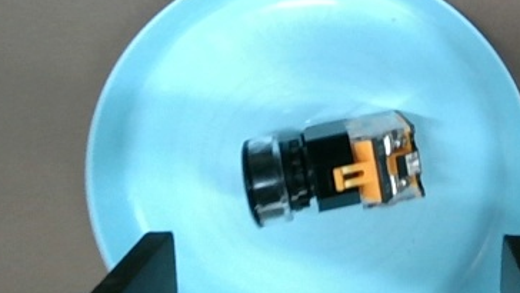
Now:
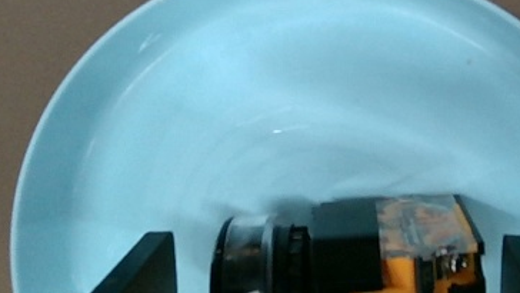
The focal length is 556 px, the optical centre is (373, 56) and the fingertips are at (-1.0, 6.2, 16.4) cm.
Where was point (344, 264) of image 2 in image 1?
[328, 152]
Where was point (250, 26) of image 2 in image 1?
[241, 14]
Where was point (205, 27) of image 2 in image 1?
[210, 18]
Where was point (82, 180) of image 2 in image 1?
[131, 130]
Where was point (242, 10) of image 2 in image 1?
[235, 3]
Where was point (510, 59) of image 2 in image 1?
[422, 15]
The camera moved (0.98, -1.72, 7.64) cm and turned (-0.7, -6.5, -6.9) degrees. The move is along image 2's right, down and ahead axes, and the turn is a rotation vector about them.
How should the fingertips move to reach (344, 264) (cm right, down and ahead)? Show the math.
In image 1: (328, 152)
Lens distortion: small
Corrected for the turn = (328, 152) rotated by (0.7, 6.5, 6.9) degrees = (380, 142)
Shift in y = 142 - 264 = -122 px
Pixels from centre = 142 - 56 = 86 px
Depth = (focal length × move down - pixels from centre × move ahead) / shift = (556 × (-1.72) - 86 × 7.64) / (-122) = (-956.32 - 657.04) / (-122) = -1613.36 / (-122) = 13.2 cm
Right of the camera = (x - centre x) × depth / focal length = (344 - 373) × 13.2 / 556 = -0.7 cm
Down from the camera = (y - centre y) × depth / focal length = (264 - 56) × 13.2 / 556 = 4.9 cm
From the fingertips = (right, down, depth) - fingertips = (-0.7, 4.9, 13.2) - (-1.0, 6.2, 16.4) = (0.3, -1.3, -3.2) cm
Would closing now pinch that exact spot? maybe
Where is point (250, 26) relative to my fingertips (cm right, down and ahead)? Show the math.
In image 1: (241, 14)
Lens distortion: small
Corrected for the turn = (241, 14) rotated by (0.7, 6.5, 6.9) degrees = (312, -3)
Shift in x = 312 - 250 = 62 px
Pixels from centre = 312 - 373 = -61 px
Depth = (focal length × move right - pixels from centre × move ahead) / shift = (556 × 0.98 - (-61) × 7.64) / 62 = (544.88 - (-466.04)) / 62 = 1010.92 / 62 = 16.3 cm
Right of the camera = (x - centre x) × depth / focal length = (250 - 373) × 16.3 / 556 = -3.6 cm
Down from the camera = (y - centre y) × depth / focal length = (26 - 56) × 16.3 / 556 = -0.9 cm
From the fingertips = (right, down, depth) - fingertips = (-3.6, -0.9, 16.3) - (-1.0, 6.2, 16.4) = (-2.6, -7.1, -0.1) cm
Would closing now pinch that exact spot? no
